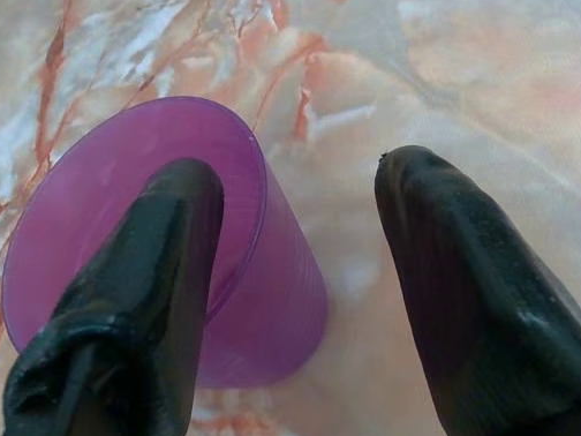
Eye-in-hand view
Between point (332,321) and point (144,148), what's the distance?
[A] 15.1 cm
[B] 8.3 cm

B

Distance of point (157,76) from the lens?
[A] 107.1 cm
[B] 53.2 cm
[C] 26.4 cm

C

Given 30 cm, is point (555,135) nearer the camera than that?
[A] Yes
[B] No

A

